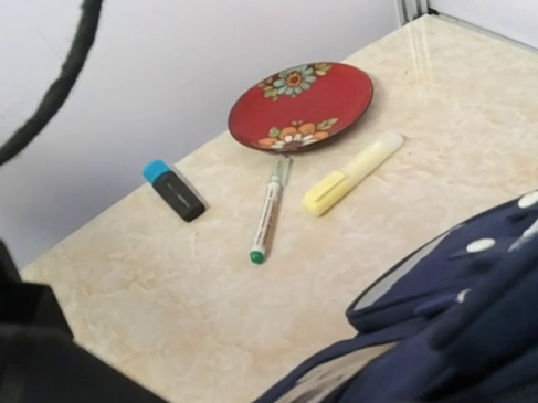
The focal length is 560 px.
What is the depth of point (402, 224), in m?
0.466
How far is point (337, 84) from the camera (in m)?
0.607
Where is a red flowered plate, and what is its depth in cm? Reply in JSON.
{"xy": [301, 103], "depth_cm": 60.7}
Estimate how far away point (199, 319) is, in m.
0.446
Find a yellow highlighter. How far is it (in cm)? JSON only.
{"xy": [351, 173], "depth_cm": 50.3}
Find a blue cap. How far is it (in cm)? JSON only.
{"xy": [156, 171], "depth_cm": 56.7}
